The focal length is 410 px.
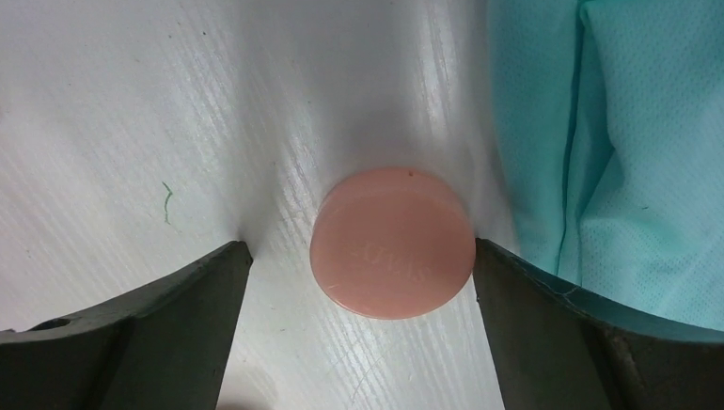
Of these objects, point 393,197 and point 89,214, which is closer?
point 393,197

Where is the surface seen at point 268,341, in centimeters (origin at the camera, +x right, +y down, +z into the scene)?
(-4.1, 6.0, 17.8)

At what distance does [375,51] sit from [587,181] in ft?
0.238

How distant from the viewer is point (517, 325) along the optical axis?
0.106 m

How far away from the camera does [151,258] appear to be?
15.5 cm

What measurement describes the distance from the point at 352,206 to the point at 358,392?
0.374ft

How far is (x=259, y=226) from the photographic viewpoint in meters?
0.147

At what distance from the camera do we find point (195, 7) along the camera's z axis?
11.0 cm

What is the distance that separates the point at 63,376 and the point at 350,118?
9.4 cm

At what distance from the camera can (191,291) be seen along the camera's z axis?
0.329 ft

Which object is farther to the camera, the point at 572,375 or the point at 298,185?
the point at 298,185

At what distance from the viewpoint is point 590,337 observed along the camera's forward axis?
0.238 ft

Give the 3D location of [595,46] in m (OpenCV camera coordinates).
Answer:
(0.058, -0.039, 0.100)

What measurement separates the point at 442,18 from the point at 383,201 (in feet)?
0.178

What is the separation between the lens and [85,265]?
0.156 m

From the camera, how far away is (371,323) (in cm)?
17.2

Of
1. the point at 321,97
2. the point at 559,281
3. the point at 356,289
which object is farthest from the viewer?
the point at 356,289

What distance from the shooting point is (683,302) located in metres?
0.143

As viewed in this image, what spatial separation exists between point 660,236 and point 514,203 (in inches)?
1.73

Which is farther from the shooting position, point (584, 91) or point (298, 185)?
point (298, 185)

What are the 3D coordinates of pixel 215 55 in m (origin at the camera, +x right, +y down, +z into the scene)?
(-0.042, -0.043, 0.116)

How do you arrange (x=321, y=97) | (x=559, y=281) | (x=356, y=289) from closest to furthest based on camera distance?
(x=559, y=281)
(x=321, y=97)
(x=356, y=289)

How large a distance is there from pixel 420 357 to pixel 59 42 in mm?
175
